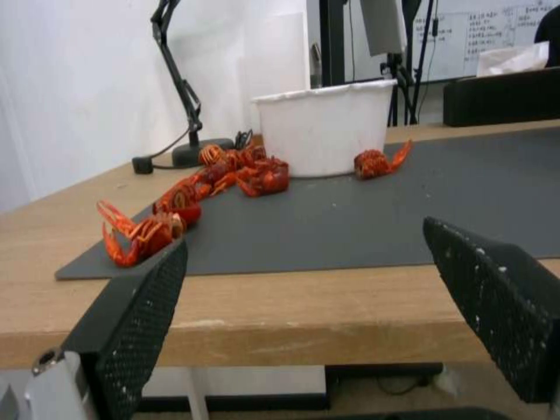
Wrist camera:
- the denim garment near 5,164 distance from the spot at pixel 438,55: Not found.
